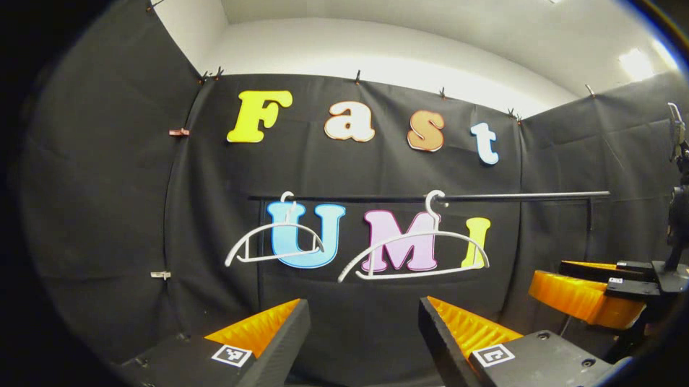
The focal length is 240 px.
In terms of distance from the camera, does point (439, 41) exceed point (517, 120)? Answer: Yes.
Now determine: point (399, 53) or point (391, 81), which is farther from the camera? Answer: Point (399, 53).
camera to point (343, 240) distance pls Answer: 0.892m.
